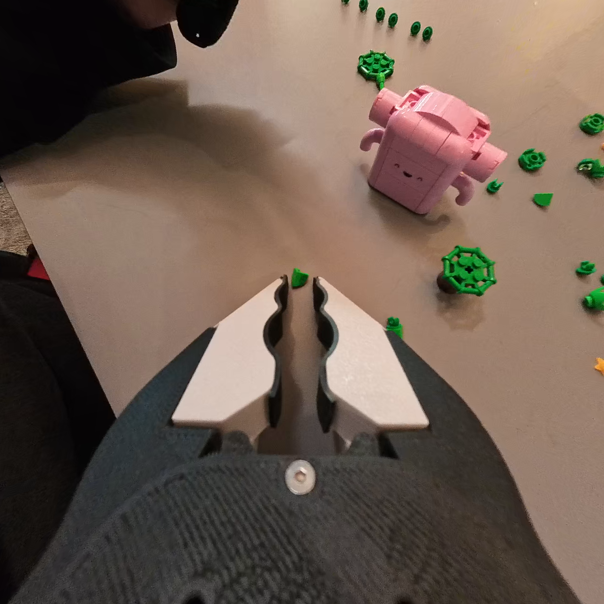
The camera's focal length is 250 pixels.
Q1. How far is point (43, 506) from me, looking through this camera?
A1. 10.8 cm

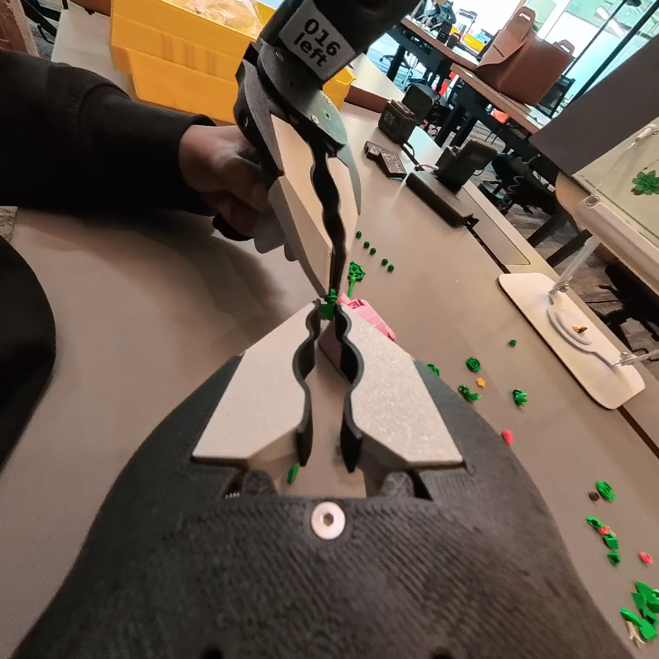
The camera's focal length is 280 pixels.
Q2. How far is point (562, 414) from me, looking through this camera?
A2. 31.1 cm

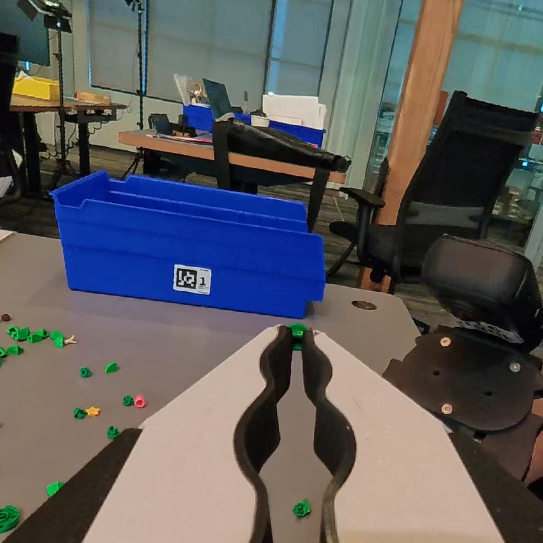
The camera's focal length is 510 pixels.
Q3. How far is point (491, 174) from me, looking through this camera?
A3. 196.2 cm

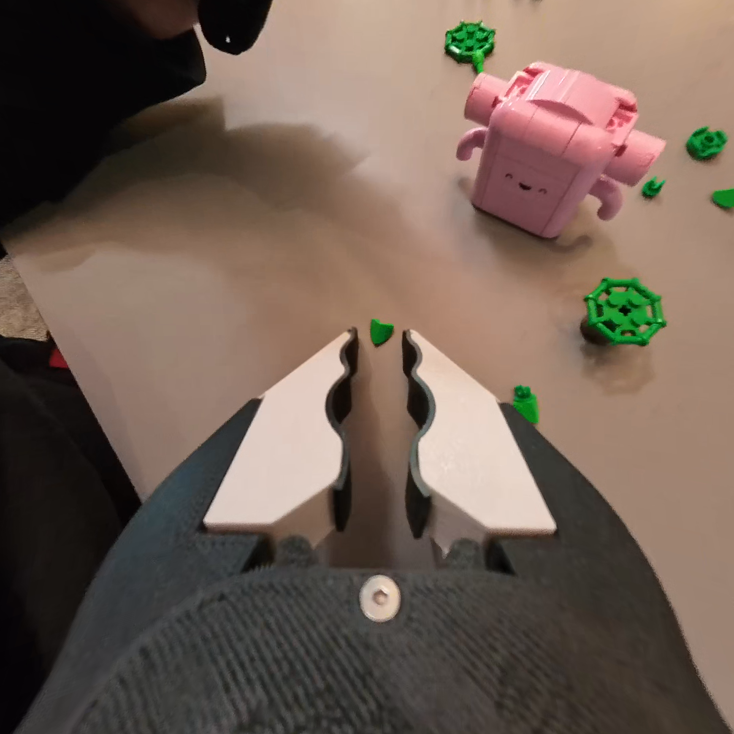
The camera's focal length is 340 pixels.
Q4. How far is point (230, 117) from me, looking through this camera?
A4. 20.4 cm

